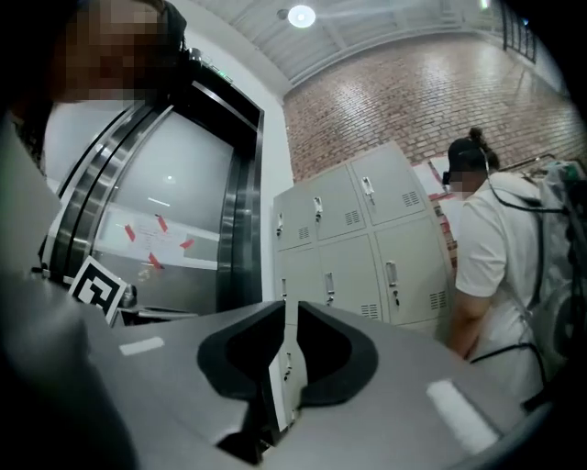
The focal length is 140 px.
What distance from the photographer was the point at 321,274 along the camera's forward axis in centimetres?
68.1

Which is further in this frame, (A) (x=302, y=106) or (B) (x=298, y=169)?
(A) (x=302, y=106)

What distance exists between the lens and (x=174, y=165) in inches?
27.35

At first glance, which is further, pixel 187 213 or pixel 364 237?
pixel 187 213

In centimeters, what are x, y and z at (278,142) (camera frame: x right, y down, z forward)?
(-21.0, -117.4, 160.6)

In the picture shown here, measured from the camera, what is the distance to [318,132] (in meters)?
1.56

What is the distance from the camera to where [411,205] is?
1.673 feet

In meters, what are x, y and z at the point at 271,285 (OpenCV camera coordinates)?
(-0.141, 0.330, 0.827)

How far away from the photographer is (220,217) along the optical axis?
888 millimetres

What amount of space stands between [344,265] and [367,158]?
61.5 cm

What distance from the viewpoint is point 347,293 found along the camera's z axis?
1.910 ft

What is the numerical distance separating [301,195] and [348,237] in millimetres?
421

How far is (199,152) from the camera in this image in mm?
864

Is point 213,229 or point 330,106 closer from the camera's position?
point 213,229

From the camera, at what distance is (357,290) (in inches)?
22.07

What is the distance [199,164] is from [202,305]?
3.120ft

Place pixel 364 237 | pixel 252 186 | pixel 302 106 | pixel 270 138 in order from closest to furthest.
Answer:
pixel 364 237, pixel 252 186, pixel 270 138, pixel 302 106

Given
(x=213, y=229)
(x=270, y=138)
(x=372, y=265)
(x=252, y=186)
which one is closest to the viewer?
(x=372, y=265)

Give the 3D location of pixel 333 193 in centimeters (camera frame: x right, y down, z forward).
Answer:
(22.3, -22.9, 76.2)

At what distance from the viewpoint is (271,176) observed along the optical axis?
1204mm

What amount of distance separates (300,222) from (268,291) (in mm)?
462

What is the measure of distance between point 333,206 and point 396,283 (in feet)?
1.60

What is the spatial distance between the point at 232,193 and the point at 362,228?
0.95 metres
